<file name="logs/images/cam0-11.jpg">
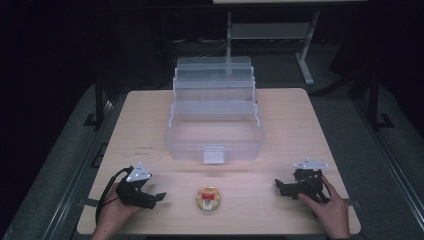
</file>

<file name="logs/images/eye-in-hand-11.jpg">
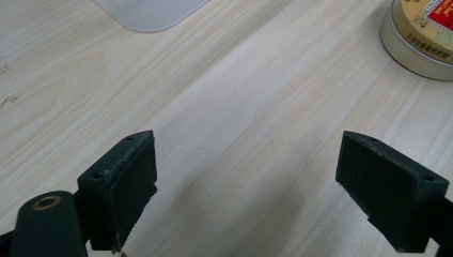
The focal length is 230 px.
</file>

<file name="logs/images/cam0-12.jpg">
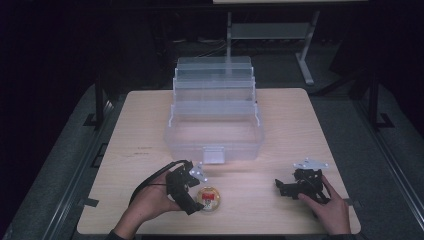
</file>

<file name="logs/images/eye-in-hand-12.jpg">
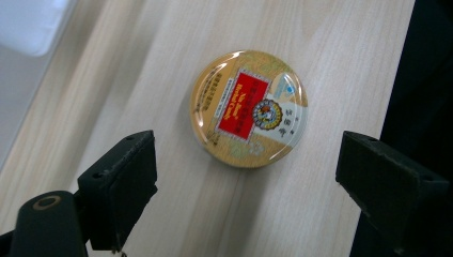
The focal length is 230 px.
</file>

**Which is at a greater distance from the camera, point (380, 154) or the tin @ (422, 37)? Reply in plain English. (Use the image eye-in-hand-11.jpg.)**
Seen from the camera, of point (380, 154) and the tin @ (422, 37) the further one is the tin @ (422, 37).

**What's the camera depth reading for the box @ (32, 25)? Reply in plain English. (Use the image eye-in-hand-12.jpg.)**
The distance from the camera to the box @ (32, 25) is 0.104 metres.

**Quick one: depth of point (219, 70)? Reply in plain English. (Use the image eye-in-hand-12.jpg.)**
Point (219, 70) has a depth from the camera of 0.138 metres.

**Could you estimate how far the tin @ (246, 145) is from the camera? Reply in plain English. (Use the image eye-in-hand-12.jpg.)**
The tin @ (246, 145) is at a depth of 0.134 metres.

